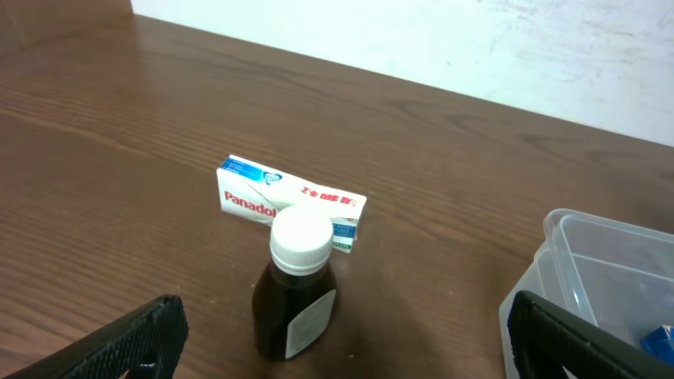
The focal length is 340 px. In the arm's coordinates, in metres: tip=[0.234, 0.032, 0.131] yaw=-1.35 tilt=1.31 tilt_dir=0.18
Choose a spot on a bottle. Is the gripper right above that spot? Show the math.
Bottle: at (296, 288)
Spot straight below the gripper: below the image
Offset right in the image ~ -0.011 m
Offset up in the image ~ 0.046 m
Image right, in the arm's axes = (cos(yaw), sin(yaw)) = (cos(-1.35), sin(-1.35)) = (0.219, -0.976)
Image up, in the arm's axes = (-sin(yaw), cos(yaw)) = (0.976, 0.219)
Move = offset right * image right + offset up * image up = -0.011 * (0.219, -0.976) + 0.046 * (0.976, 0.219) = (0.042, 0.021) m
New position = tip + move = (0.234, 0.032) + (0.042, 0.021) = (0.276, 0.053) m
Distance to move = sqrt(0.042**2 + 0.021**2) = 0.047 m
Lined up (within 0.02 m)? 0.047 >= 0.02, so no
